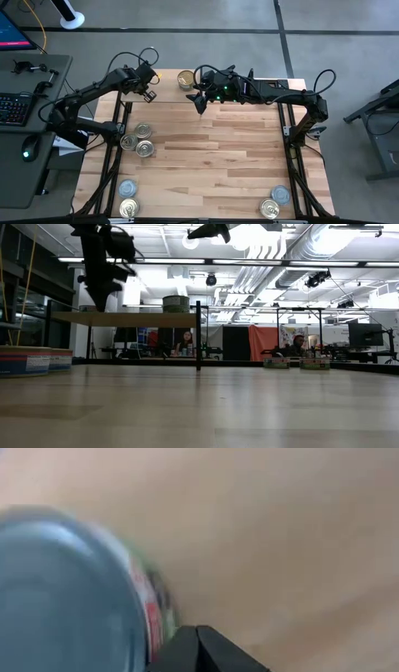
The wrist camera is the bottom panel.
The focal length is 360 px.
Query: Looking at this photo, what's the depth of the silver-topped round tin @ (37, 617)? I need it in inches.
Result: 4.5
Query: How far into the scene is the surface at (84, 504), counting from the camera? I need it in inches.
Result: 5.5
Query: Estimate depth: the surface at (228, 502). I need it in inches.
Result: 4.9
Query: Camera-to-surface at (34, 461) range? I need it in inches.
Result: 5.8
